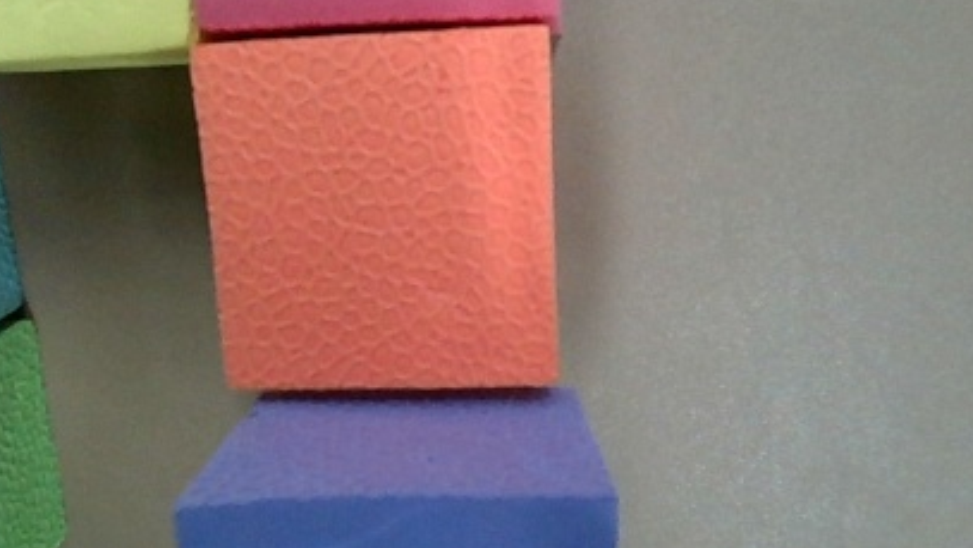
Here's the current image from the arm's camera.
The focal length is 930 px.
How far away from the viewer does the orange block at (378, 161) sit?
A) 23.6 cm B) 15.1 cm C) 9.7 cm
B) 15.1 cm
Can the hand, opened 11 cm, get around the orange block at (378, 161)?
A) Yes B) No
A) Yes
